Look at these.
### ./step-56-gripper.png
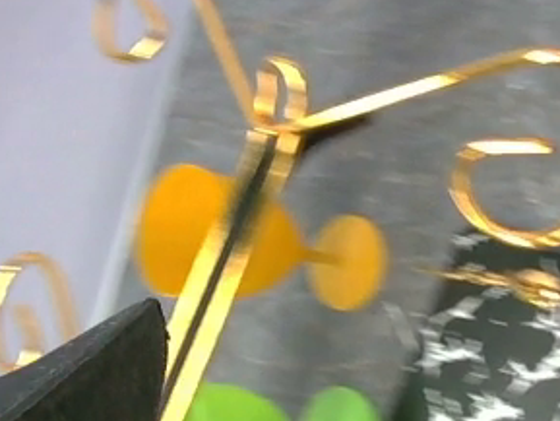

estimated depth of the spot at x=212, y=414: 0.446 m
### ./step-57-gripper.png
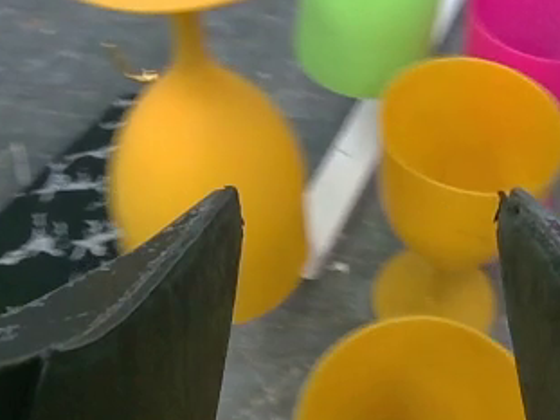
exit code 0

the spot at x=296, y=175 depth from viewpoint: 0.302 m
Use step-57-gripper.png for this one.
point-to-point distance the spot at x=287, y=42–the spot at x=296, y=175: 0.304 m
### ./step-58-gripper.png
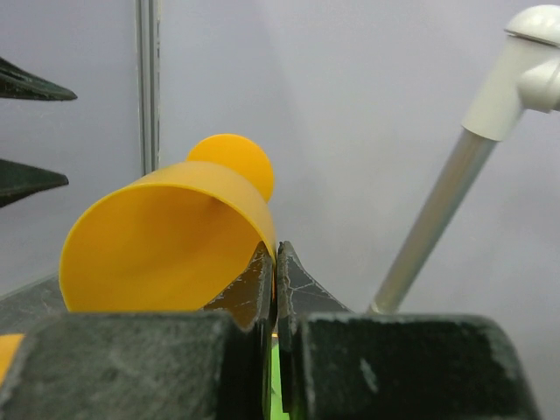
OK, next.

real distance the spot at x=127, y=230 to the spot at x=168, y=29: 0.636 m
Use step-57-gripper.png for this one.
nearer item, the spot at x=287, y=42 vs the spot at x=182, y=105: The spot at x=182, y=105
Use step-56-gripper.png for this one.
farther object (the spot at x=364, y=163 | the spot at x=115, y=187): The spot at x=115, y=187
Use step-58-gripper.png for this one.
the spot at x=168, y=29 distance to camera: 0.655 m
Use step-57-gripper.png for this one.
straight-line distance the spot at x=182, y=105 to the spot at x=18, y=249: 0.246 m
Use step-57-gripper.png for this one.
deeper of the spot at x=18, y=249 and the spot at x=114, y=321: The spot at x=18, y=249
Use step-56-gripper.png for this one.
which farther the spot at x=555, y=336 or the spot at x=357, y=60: The spot at x=357, y=60
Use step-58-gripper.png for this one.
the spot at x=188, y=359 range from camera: 0.032 m
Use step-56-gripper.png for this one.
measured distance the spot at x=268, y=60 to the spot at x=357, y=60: 0.114 m
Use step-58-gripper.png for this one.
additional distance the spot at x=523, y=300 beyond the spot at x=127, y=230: 0.253 m
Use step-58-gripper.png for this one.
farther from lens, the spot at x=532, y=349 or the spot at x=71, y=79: The spot at x=71, y=79
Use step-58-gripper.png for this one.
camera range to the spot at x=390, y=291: 0.263 m
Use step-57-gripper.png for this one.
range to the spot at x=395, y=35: 0.352 m
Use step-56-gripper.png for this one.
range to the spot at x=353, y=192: 0.617 m
